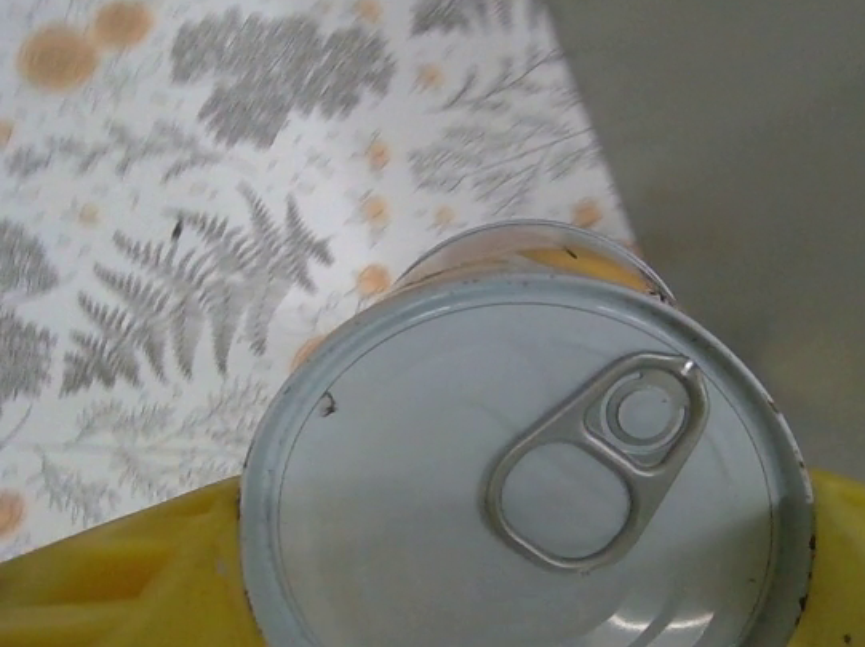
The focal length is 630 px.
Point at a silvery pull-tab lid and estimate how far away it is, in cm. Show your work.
Position in the image: (645, 456)
Endpoints: (518, 550), (698, 370)
Span in pixels = √((698 - 518)² + (550 - 370)²) = 255 px
Physical span ≈ 3.2 cm
Distance = focal length × physical span / span in pixels = 630 × 3.2 / 255 = 7.9 cm
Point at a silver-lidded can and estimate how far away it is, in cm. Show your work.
Position in the image: (520, 464)
Endpoints: (255, 442), (792, 442)
Span in pixels = 792 - 255 = 537 px
Physical span ≈ 6.7 cm
Distance = focal length × physical span / span in pixels = 630 × 6.7 / 537 = 7.9 cm
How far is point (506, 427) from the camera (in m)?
0.078
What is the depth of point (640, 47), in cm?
31.9
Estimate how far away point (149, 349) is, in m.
0.341
